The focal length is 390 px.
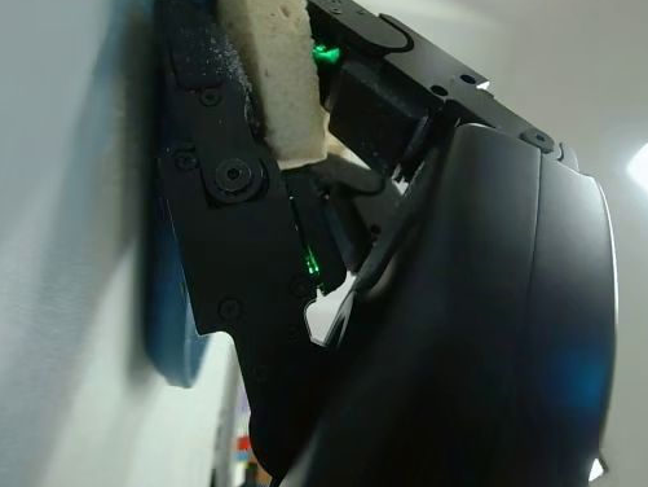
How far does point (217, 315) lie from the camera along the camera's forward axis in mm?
75

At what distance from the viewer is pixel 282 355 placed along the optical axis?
0.074 metres

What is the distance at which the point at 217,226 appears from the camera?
0.251 feet

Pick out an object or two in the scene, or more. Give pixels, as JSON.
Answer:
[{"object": "slice", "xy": [265, 26]}]

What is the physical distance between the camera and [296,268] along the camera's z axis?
0.077 metres

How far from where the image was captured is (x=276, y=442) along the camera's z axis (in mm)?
72

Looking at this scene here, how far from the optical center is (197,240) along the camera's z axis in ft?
0.249
